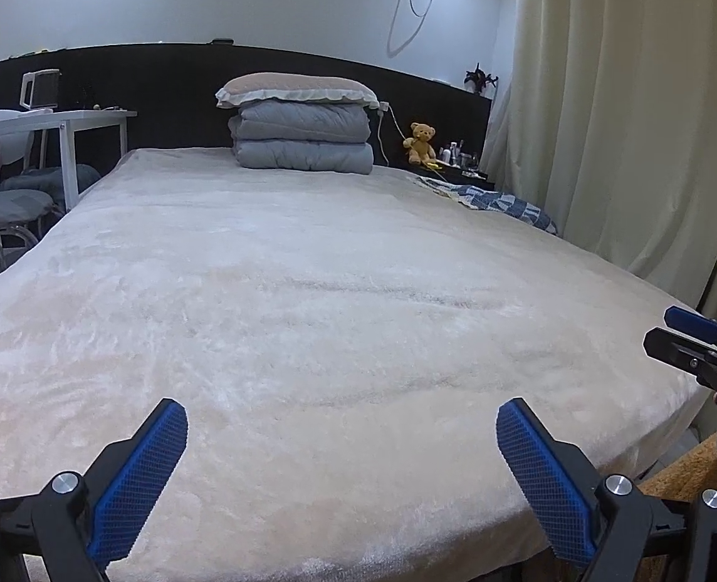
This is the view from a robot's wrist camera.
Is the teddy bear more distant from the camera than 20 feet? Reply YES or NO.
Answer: NO
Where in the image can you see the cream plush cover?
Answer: 281,304
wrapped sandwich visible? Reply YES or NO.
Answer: NO
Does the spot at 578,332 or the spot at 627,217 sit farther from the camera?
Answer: the spot at 627,217
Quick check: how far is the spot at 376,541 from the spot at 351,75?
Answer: roughly 7.2 feet
